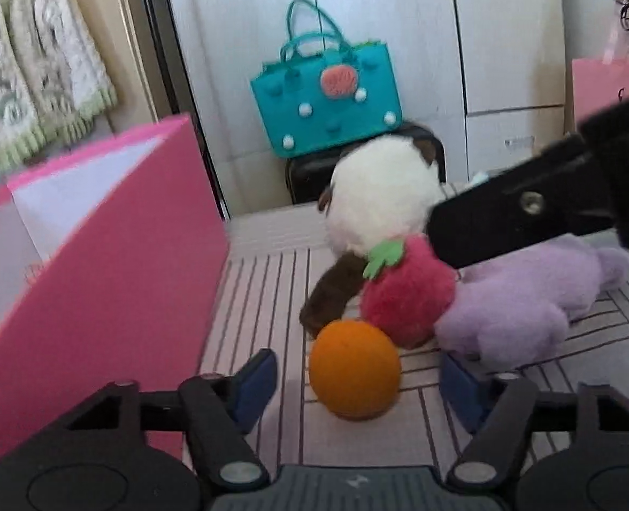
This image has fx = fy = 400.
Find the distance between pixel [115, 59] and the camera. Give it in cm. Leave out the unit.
95.0
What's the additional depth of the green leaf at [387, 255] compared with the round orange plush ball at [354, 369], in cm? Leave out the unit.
2.8
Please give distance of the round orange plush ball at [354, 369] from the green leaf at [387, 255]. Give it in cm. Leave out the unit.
5.7
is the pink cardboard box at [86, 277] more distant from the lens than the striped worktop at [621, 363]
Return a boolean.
false
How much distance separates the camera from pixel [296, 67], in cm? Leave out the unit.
74.9
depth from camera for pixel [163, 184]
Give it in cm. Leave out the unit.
20.9
